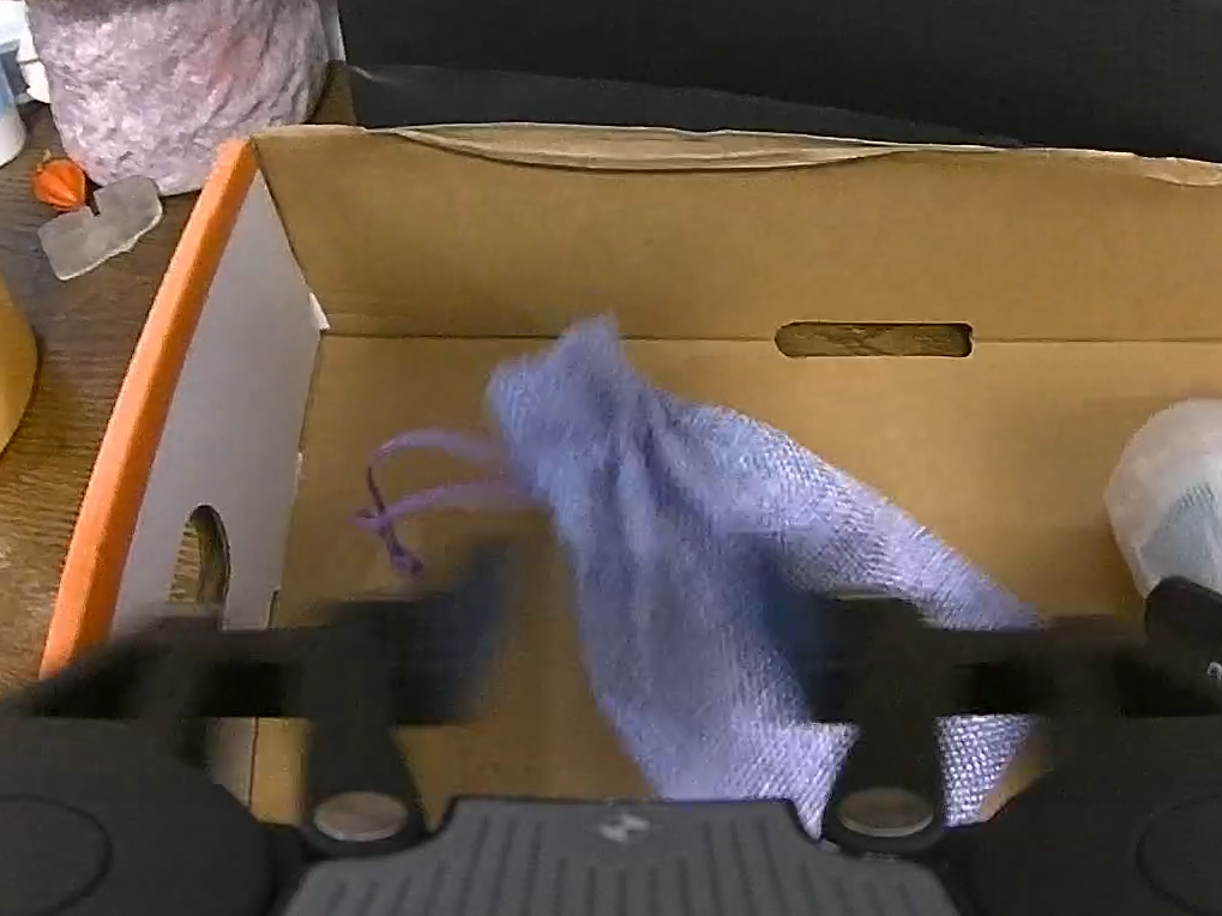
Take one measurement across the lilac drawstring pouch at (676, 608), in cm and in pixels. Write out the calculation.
Physical size: about 7.1 cm
Opposite edges: (601, 705), (802, 447)
Size in the image = sqrt((802 - 601)^2 + (705 - 447)^2) = 327 px
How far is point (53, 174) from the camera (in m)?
0.28
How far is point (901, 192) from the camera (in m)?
0.21
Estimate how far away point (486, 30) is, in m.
0.21
